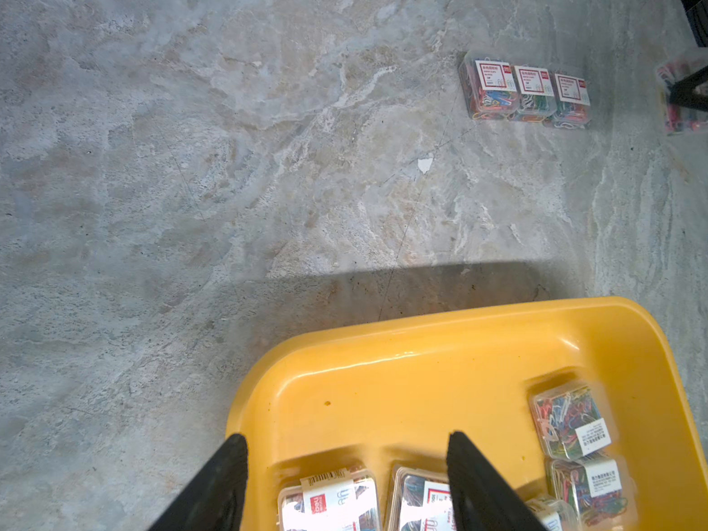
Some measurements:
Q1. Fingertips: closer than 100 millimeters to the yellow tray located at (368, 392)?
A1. nope

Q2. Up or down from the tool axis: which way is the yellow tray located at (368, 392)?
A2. down

